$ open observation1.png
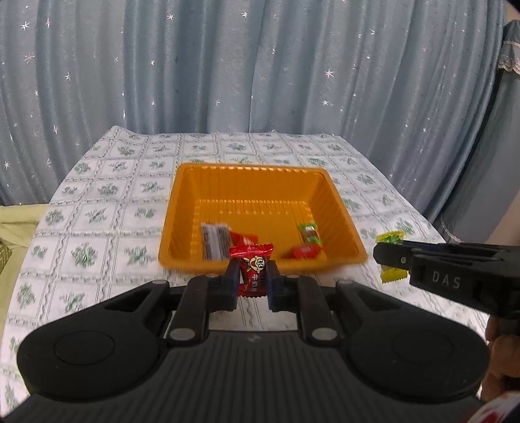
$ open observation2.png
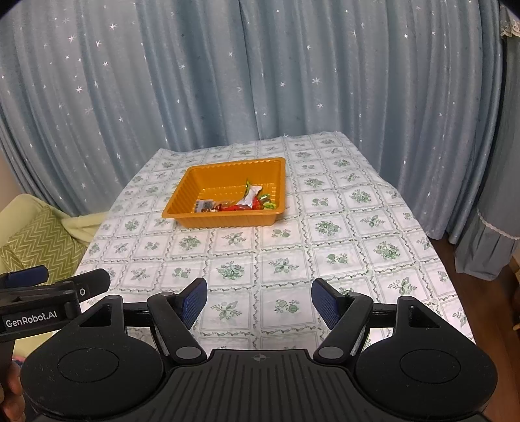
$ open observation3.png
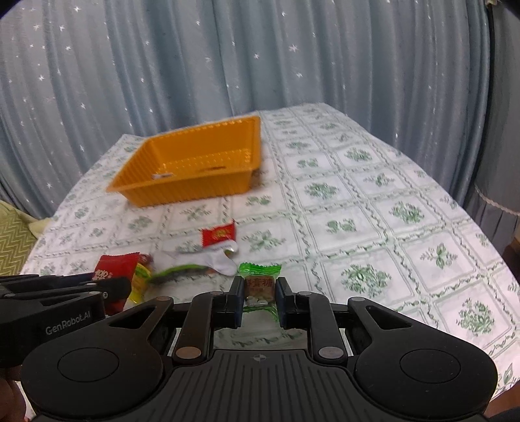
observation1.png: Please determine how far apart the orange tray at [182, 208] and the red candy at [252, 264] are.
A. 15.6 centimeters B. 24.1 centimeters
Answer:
B.
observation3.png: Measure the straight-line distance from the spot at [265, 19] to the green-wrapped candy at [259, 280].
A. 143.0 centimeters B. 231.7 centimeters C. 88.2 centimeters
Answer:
C.
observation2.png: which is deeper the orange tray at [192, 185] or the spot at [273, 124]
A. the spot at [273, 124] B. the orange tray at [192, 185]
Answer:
A.
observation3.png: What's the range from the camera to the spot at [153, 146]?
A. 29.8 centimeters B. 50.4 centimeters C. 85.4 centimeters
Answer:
B.
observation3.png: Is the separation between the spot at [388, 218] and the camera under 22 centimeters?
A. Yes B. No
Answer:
B.
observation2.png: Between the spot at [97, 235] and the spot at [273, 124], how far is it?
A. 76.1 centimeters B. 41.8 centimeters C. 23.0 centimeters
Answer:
A.
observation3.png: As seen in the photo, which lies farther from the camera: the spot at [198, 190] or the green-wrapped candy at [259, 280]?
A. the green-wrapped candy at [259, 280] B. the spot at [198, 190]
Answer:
B.
